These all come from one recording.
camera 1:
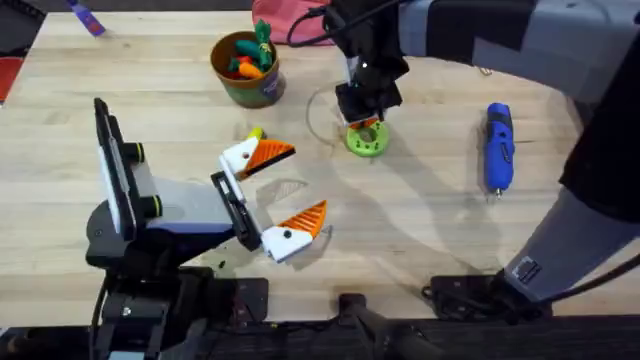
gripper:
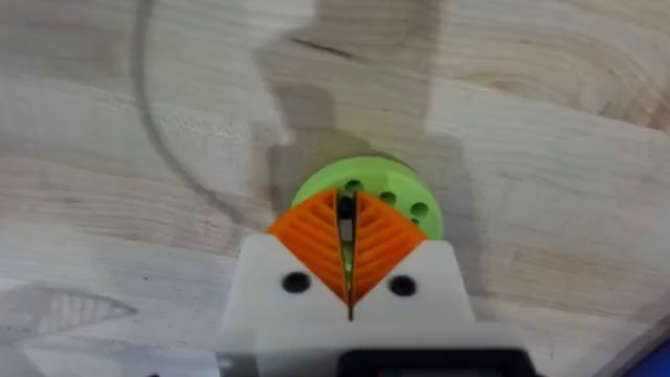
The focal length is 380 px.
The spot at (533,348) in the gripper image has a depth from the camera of 0.294 m.
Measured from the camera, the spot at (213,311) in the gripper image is 0.263 m away.
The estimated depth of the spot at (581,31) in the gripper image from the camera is 0.189 m.
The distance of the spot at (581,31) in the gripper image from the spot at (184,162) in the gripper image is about 0.217 m.
